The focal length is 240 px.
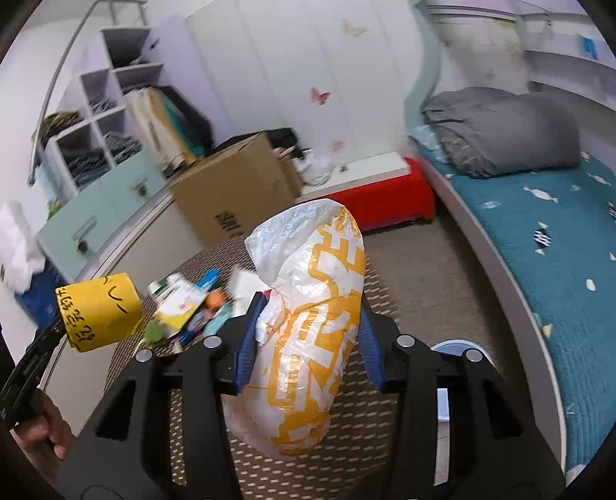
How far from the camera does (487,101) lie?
85.4 centimetres

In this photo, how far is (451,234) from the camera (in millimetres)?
1216

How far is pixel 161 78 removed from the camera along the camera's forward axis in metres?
1.117

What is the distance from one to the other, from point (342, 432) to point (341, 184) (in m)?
1.257

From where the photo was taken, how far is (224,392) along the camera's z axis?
2.43 inches

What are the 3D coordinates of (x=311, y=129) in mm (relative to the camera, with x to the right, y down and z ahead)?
(14, -697, 1430)

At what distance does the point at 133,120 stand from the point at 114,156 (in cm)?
24.5

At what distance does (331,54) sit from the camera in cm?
111.0

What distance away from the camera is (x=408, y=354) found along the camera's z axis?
2.72 inches

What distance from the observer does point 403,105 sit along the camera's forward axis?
49.27 inches

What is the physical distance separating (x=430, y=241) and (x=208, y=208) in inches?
46.75

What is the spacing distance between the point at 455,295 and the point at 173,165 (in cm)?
153.9

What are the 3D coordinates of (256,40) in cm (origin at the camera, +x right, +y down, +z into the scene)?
(-32.9, -122.3, 107.3)

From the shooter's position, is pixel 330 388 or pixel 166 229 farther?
pixel 166 229

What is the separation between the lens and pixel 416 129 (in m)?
1.269

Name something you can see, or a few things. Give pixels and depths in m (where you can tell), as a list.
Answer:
- red bench (385, 196): 1.271 m
- pale round bin (458, 346)
- blue sheet (558, 246)

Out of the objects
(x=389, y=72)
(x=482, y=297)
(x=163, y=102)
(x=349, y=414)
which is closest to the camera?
(x=349, y=414)

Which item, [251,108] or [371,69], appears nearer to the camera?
[371,69]
